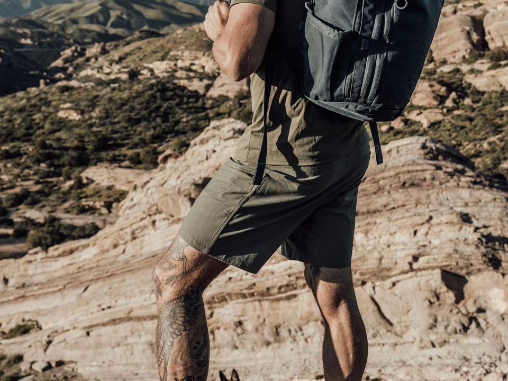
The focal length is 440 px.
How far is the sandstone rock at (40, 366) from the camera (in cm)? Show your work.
Edges: (31, 368), (50, 363)
Physical span ≈ 27.9 cm
Span in the image = √((50 - 31)² + (368 - 363)²) = 20 px
Depth = focal length · physical span / span in the image = 440 · 27.9 / 20 = 613.8 cm
